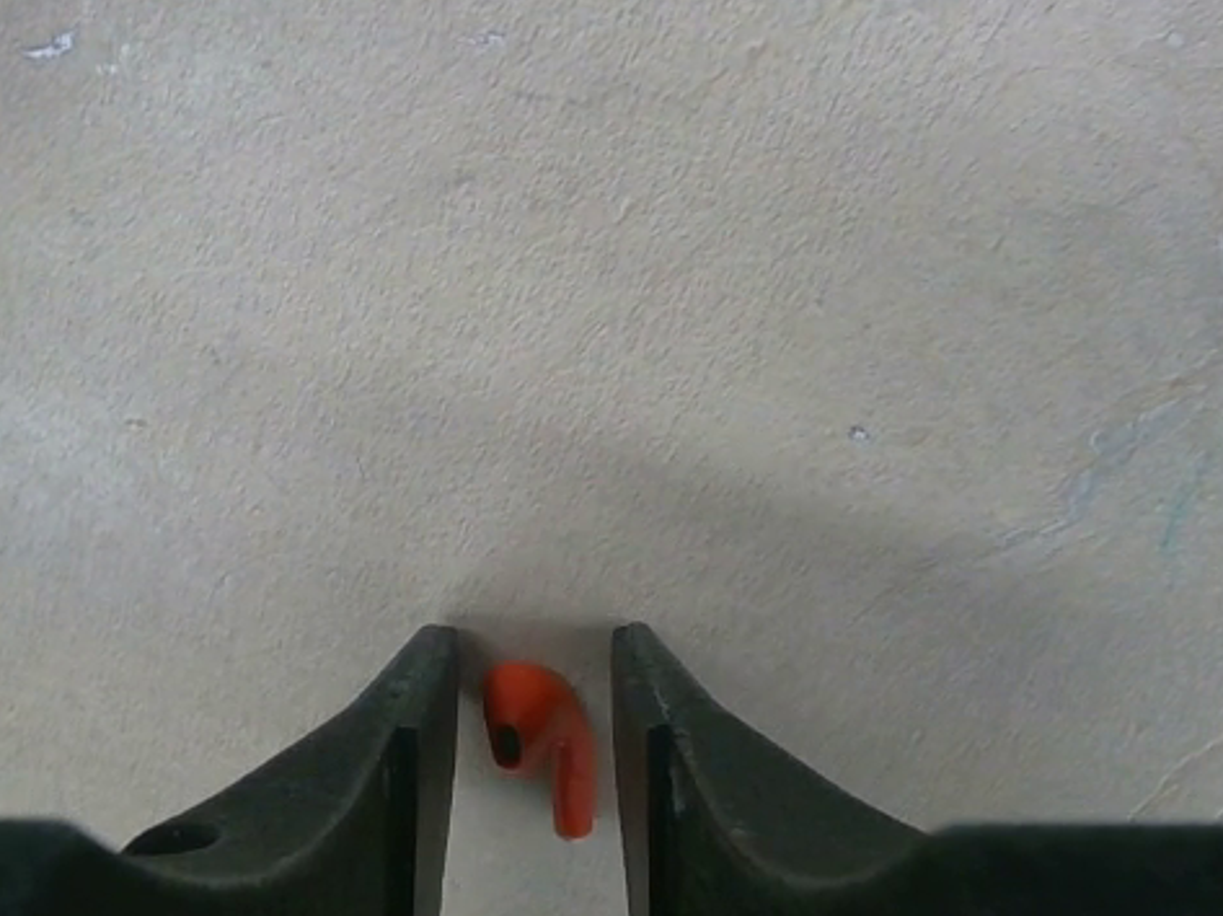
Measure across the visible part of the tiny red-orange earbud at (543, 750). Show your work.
Actual size: about 1.5 cm
Endpoints: (496, 761), (590, 740)
Apparent size = sqrt((590 - 496)^2 + (761 - 740)^2) = 96 px
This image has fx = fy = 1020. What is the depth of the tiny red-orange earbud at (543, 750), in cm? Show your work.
Depth = focal length * actual size / apparent size = 1020 * 1.5 / 96 = 15.9 cm
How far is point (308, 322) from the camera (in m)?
0.138
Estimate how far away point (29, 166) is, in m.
0.132
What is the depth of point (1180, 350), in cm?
13.7
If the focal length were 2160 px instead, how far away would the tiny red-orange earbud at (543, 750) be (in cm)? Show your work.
Depth = focal length * actual size / apparent size = 2160 * 1.5 / 96 = 33.8 cm
